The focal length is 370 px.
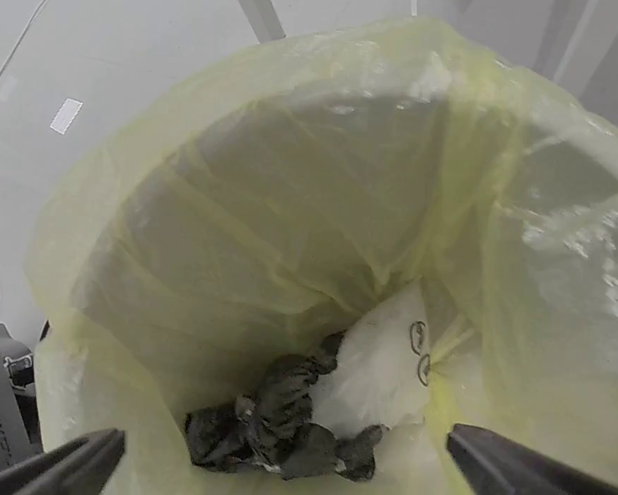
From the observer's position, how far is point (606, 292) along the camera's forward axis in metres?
0.09

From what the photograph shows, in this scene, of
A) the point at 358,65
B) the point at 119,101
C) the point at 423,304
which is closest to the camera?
the point at 358,65

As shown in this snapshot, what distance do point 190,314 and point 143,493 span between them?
2.97 inches

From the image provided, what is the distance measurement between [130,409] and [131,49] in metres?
0.58

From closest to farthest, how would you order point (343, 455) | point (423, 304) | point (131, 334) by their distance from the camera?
point (131, 334), point (343, 455), point (423, 304)

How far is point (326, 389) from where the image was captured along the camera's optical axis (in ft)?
0.73

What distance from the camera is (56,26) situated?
23.68 inches

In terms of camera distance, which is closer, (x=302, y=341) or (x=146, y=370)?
(x=146, y=370)

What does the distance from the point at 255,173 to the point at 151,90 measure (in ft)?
1.47

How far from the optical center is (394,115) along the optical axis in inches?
4.31

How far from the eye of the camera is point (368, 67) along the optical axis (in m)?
0.11

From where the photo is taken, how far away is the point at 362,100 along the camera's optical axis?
0.355 ft

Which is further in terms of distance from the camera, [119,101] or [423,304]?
[119,101]

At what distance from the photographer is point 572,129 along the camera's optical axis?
86 mm

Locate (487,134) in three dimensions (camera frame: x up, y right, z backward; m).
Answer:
(0.033, 0.052, -0.099)

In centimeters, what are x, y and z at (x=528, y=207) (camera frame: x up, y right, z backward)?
(1.2, 6.6, -10.2)

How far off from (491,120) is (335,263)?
11.2 cm

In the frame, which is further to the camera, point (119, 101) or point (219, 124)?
point (119, 101)

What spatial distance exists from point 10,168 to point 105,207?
62.0 cm

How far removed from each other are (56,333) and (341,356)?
16.6 centimetres

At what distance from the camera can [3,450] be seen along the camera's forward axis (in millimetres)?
175

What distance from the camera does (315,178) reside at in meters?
0.14

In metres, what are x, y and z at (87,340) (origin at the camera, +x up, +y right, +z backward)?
(-0.033, -0.079, -0.115)
